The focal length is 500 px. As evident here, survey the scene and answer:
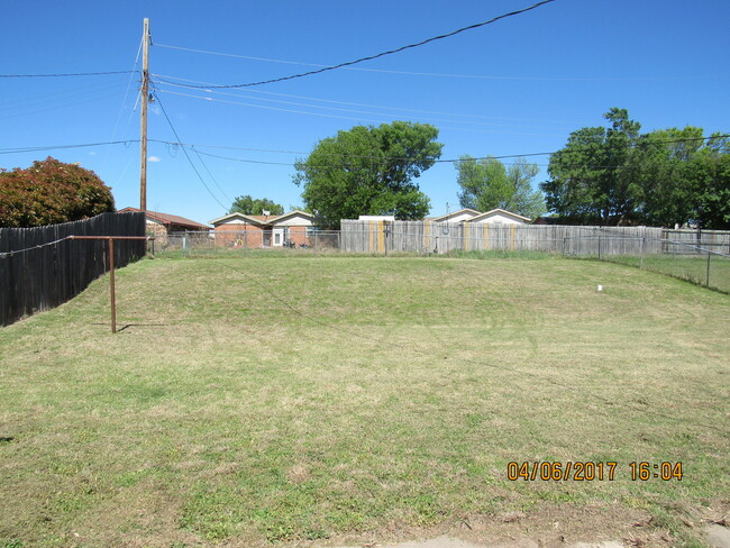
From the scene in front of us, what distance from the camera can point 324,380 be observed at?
7.02 m

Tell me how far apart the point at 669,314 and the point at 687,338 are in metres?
3.98

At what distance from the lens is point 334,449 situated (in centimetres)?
445

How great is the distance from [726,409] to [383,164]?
45.3m

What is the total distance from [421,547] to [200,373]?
5.21m

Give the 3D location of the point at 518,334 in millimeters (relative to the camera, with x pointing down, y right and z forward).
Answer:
(1372, 3500, 11398)

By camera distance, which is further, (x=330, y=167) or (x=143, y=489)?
(x=330, y=167)

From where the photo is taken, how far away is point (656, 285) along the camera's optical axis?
60.3ft

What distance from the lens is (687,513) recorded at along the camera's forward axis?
3406 mm

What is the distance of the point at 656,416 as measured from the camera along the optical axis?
5375 mm

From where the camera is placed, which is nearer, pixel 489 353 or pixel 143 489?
pixel 143 489

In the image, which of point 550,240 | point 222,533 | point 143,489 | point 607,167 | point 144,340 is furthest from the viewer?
point 607,167

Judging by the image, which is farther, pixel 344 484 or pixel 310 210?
pixel 310 210

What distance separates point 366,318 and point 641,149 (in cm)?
4236

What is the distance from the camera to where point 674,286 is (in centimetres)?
1827

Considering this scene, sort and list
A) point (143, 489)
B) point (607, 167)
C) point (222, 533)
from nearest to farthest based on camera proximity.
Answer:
point (222, 533) < point (143, 489) < point (607, 167)

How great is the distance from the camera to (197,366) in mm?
7918

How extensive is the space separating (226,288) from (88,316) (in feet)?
13.7

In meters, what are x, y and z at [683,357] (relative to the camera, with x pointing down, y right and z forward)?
(1.46, 5.55, 8.70)

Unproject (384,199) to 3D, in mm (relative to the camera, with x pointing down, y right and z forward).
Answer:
(-7209, 1897, 48188)

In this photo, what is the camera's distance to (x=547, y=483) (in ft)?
12.6

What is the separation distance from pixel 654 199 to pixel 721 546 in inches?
1942

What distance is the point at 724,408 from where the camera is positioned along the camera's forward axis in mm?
5684
